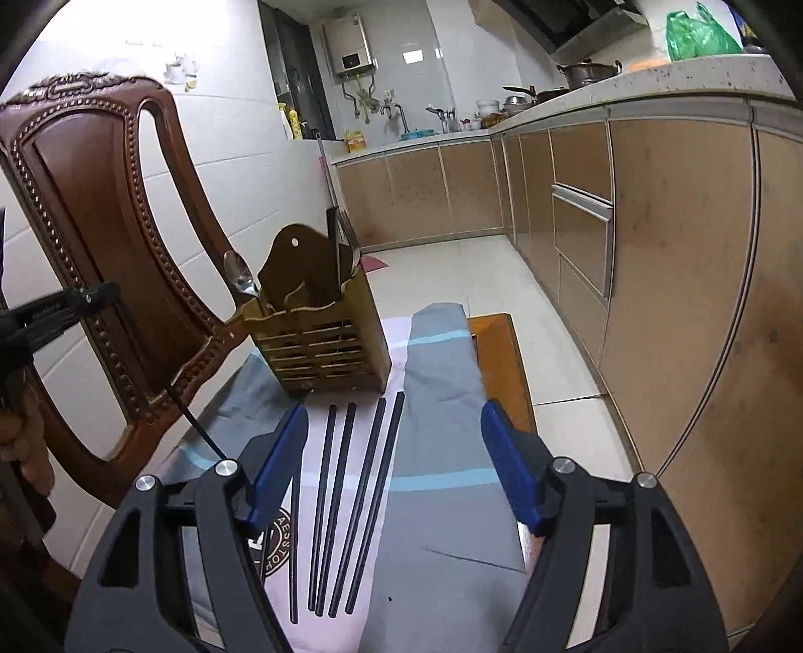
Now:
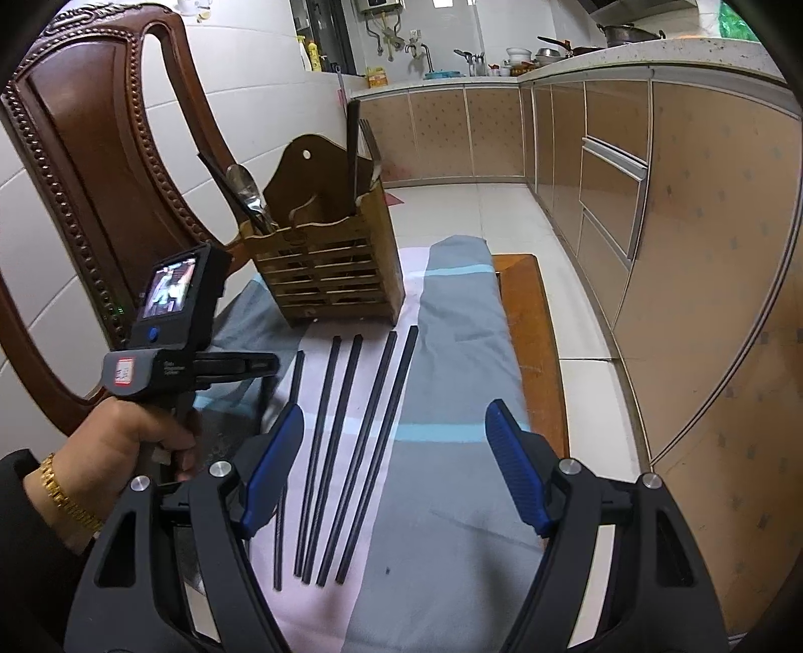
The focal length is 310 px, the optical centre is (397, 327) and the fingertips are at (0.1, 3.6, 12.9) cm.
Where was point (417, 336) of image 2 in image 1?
[403, 400]
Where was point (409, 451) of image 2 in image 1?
[403, 500]
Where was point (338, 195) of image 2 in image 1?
[324, 280]
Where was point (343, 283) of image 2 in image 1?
[334, 358]
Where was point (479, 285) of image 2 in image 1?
[456, 350]
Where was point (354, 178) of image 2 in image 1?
[337, 266]
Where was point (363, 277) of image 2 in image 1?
[351, 352]
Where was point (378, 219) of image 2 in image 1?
[361, 301]
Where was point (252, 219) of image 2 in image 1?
[250, 303]
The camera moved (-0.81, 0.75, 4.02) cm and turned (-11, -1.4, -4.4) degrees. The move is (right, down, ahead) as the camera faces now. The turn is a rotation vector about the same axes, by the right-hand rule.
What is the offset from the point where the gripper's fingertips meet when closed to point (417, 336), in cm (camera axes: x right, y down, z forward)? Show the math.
In image 1: (403, 400)
Lens distortion: small
Without the rotation = (403, 400) rotated by (11, 1.4, 4.4) degrees = (407, 340)
Disparity in x = 407 - 417 = -10 px
Pixels from centre = 407 - 397 = 10 px
Depth = (focal length · move right - pixels from centre · move ahead) / disparity = (310 · (-0.81) - 10 · 4.02) / (-10) = (-251.1 - 40.2) / (-10) = -291.3 / (-10) = 29.1 cm
Right of the camera = (x - centre x) · depth / focal length = (417 - 397) · 29.1 / 310 = 1.9 cm
Down from the camera = (y - centre y) · depth / focal length = (336 - 327) · 29.1 / 310 = 0.8 cm
Offset = (right, down, depth) - fingertips = (1.9, 0.8, 29.1) - (0.1, 3.6, 12.9) = (1.8, -2.8, 16.2) cm
Is that point where the fingertips would close? no
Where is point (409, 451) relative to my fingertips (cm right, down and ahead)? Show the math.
In image 1: (403, 500)
Lens distortion: too large to triangulate
Depth ≈ 20.9 cm
Right of the camera ≈ 0.9 cm
Down from the camera ≈ 8.9 cm
Offset = (right, down, depth) - fingertips = (0.9, 8.9, 20.9) - (0.1, 3.6, 12.9) = (0.8, 5.3, 8.0) cm
Is that point where the fingertips would close? no
